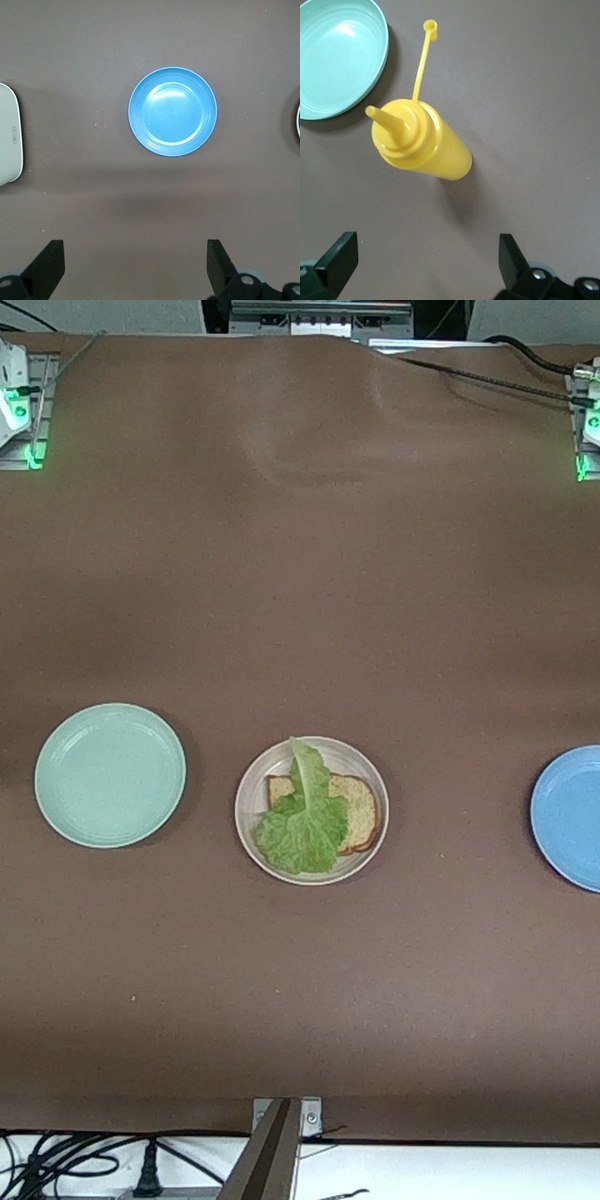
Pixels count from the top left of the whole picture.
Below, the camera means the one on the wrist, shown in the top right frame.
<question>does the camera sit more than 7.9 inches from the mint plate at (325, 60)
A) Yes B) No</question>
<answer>A</answer>
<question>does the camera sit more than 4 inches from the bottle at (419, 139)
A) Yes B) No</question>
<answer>A</answer>
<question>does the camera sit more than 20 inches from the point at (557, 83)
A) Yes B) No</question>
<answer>B</answer>
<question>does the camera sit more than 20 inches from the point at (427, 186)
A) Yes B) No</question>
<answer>B</answer>
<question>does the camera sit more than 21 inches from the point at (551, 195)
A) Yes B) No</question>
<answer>B</answer>
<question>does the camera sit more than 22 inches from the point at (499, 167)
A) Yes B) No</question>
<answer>B</answer>
